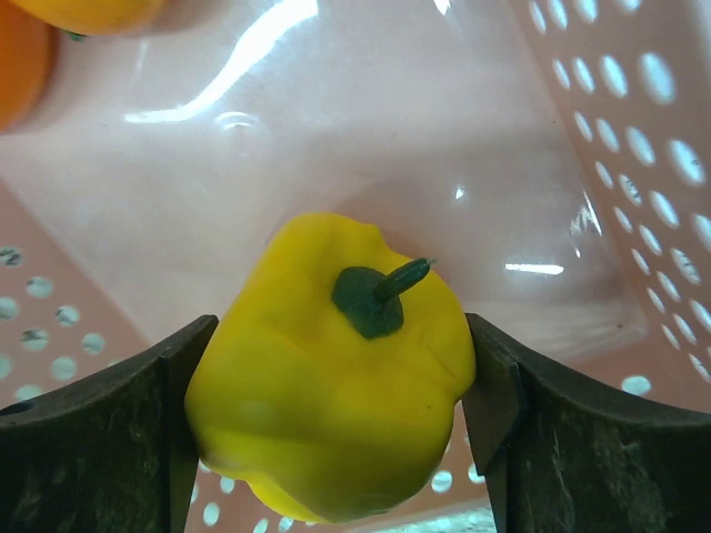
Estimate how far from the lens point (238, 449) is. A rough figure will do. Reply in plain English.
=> Approximately 91mm.
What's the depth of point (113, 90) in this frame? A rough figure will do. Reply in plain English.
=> I'd say 152mm.
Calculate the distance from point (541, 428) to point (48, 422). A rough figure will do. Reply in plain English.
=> Around 83mm.
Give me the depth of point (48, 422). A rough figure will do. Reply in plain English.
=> Depth: 64mm.
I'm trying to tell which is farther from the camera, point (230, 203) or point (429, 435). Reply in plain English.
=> Point (230, 203), I'd say.
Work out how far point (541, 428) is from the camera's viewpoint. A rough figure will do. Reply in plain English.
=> Estimated at 82mm.
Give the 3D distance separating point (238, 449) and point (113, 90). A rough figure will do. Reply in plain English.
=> Just about 133mm.
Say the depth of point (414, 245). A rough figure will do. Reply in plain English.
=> Looks like 159mm.
